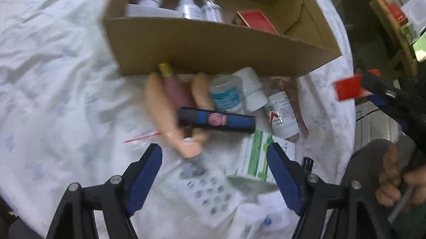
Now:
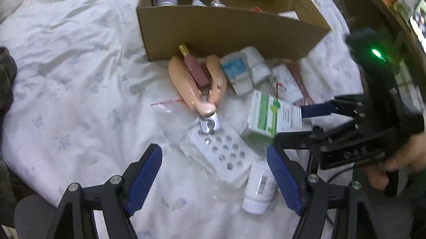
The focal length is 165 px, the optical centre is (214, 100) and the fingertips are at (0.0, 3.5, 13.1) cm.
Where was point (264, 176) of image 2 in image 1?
[248, 225]
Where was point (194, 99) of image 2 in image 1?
[176, 136]
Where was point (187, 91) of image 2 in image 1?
[168, 125]
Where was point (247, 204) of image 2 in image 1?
out of view
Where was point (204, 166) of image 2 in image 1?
[187, 210]
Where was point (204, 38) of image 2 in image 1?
[192, 53]
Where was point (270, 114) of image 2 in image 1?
[262, 156]
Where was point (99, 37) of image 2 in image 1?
[69, 39]
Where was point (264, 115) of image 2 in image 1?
[255, 158]
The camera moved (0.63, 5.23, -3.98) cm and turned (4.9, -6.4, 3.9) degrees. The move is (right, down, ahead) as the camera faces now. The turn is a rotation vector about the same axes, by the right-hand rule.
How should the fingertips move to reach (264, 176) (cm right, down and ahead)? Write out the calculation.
Same point in image 1: (248, 225)
Lens distortion: too large to triangulate
Depth by eye ~ 15.4 cm
Right of the camera ~ 5.2 cm
Down from the camera ~ 7.9 cm
Offset = (right, down, depth) - fingertips = (5.2, 7.9, 15.4) - (0.0, 3.5, 13.1) = (5.2, 4.4, 2.3) cm
Between the fingers? no
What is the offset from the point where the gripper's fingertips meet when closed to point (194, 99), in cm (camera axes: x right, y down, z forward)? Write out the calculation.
Same point in image 1: (176, 136)
Lens distortion: small
Corrected for the turn = (176, 136) rotated by (-4.9, 6.4, -3.9) degrees = (197, 152)
Shift in y = 152 - 99 = 53 px
Pixels from centre = 152 - 100 = 52 px
Depth = (focal length * move down - pixels from centre * move ahead) / shift = (165 * 5.23 - 52 * (-3.98)) / 53 = (862.95 - (-206.96)) / 53 = 1069.91 / 53 = 20.2 cm
Right of the camera = (x - centre x) * depth / focal length = (194 - 214) * 20.2 / 165 = -2.4 cm
Down from the camera = (y - centre y) * depth / focal length = (99 - 100) * 20.2 / 165 = -0.1 cm
Offset = (right, down, depth) - fingertips = (-2.4, -0.1, 20.2) - (0.0, 3.5, 13.1) = (-2.4, -3.6, 7.1) cm
Between the fingers? no
